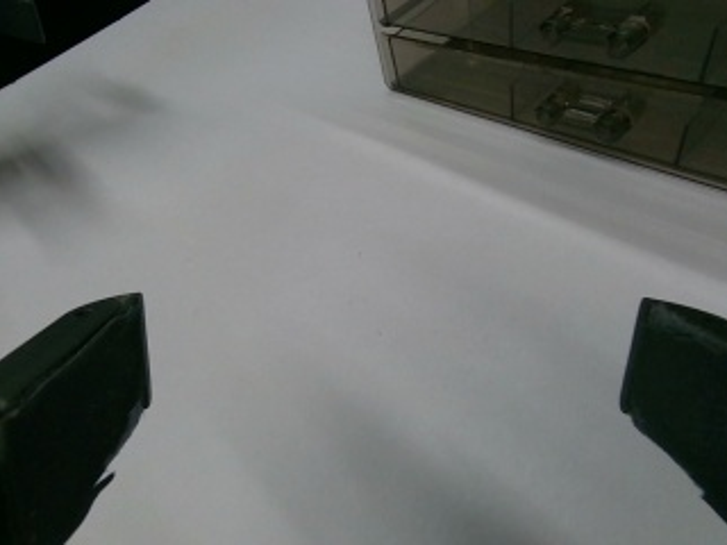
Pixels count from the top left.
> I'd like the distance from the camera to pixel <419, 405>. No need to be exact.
It's 6 inches away.
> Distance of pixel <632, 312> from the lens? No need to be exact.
Around 6 inches.
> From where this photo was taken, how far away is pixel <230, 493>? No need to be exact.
Close to 6 inches.
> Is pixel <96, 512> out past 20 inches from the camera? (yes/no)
no
